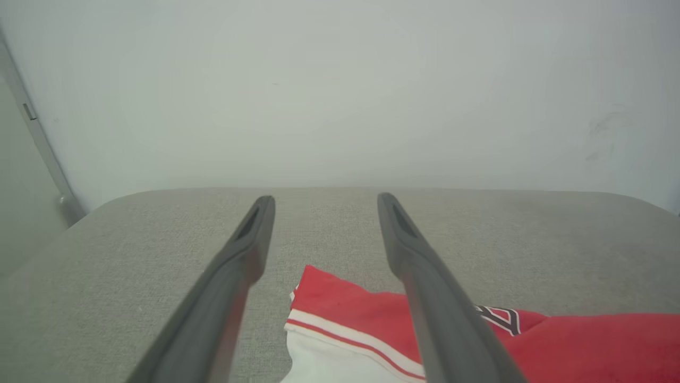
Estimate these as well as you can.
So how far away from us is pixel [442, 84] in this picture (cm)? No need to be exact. The camera is 59 cm from pixel [442, 84].
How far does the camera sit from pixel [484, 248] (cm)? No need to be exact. It's about 34 cm away.
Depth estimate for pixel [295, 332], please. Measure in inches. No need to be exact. 9 in, roughly.
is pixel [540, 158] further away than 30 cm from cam yes
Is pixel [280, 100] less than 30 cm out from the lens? no
